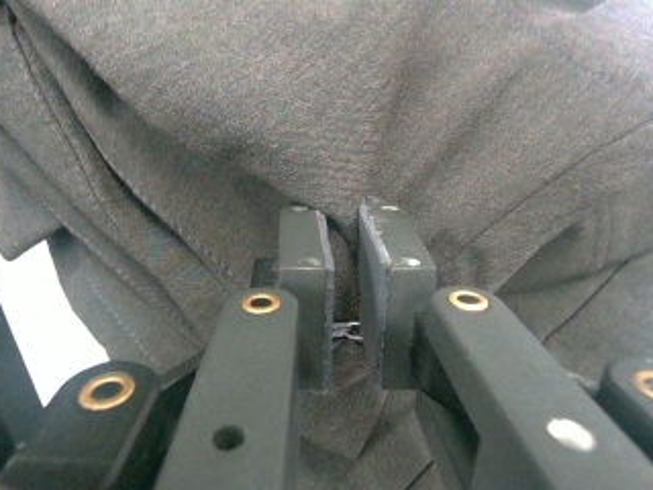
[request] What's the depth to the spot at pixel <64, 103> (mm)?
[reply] Depth: 122 millimetres.
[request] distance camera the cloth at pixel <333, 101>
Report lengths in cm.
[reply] Roughly 10.7 centimetres.
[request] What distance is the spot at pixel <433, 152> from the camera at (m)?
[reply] Close to 0.116 metres.
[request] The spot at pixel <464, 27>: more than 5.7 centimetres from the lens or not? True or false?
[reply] True.
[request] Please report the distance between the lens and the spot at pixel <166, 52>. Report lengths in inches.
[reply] 4.0 inches, roughly.
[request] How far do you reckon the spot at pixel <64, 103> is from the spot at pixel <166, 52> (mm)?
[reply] About 42 millimetres apart.
